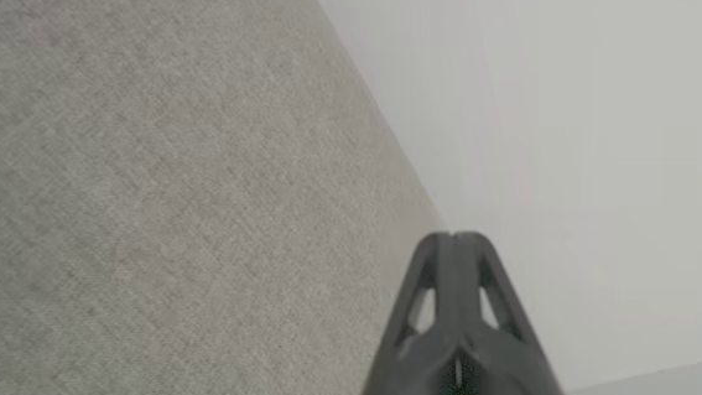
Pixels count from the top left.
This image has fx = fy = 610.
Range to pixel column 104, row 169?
Around 0.204 meters
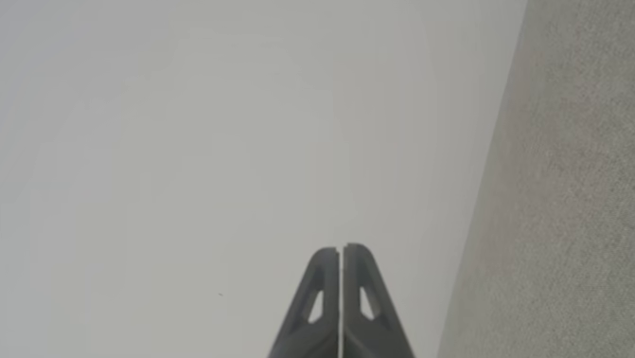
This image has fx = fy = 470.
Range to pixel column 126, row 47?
Around 0.495 meters
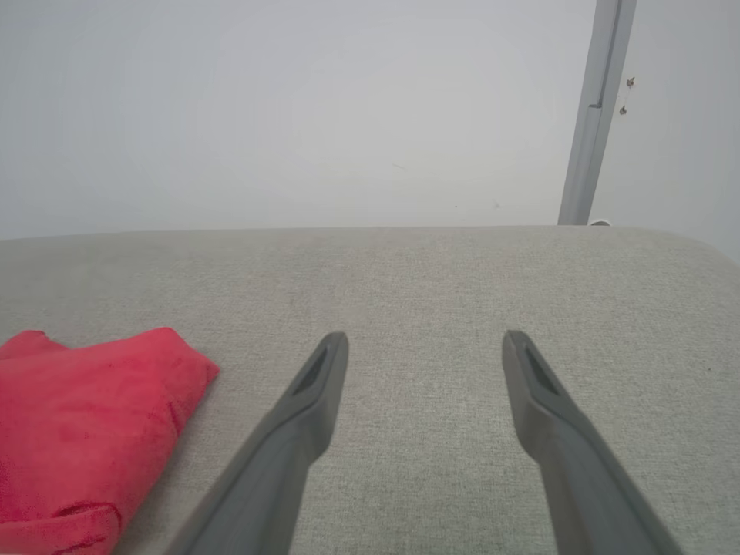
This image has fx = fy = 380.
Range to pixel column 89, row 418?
Around 0.214 meters
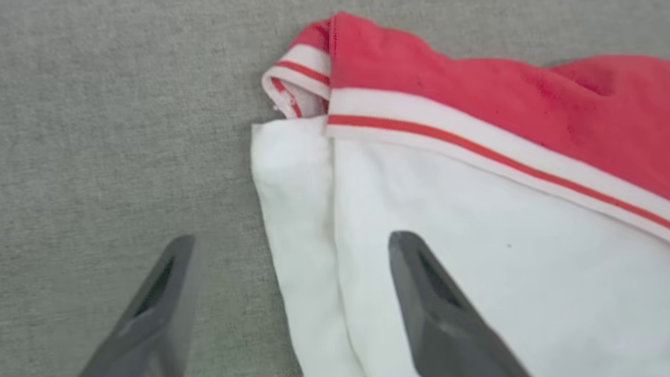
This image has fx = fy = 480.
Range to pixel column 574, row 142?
Around 0.213 meters
